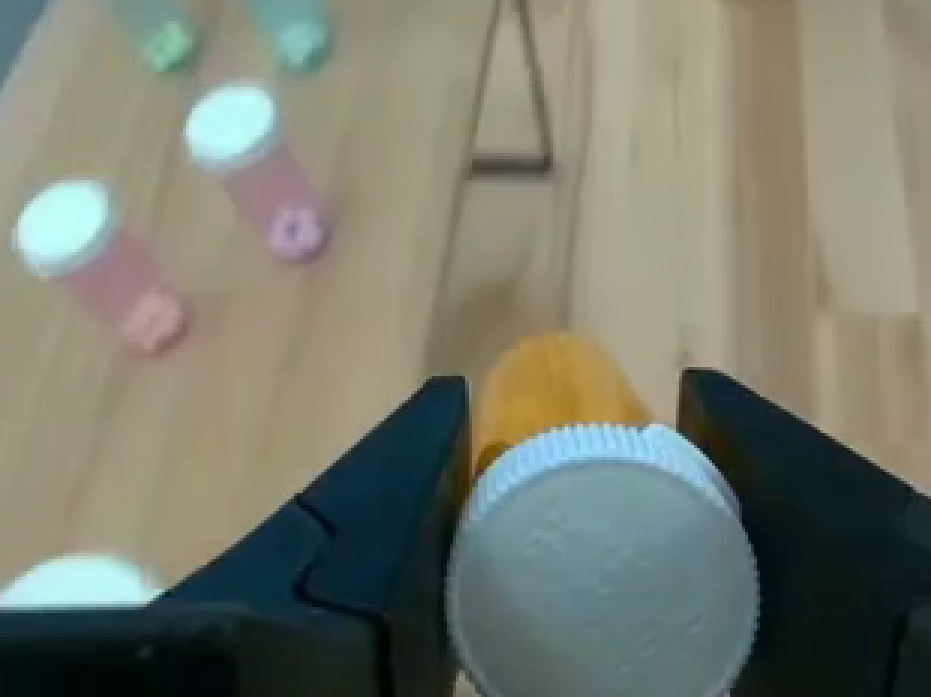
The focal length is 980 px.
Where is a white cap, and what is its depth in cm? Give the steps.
Position in the image: (602, 572)
Edges: (448, 585), (758, 585)
Size in the image = 758 - 448 = 310 px
Physical size ≈ 2.5 cm
Distance from the camera = focal length * physical size / size in the image = 980 * 2.5 / 310 = 7.9 cm
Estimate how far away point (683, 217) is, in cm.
48.0
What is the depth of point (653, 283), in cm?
46.2
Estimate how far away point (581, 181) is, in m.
0.501
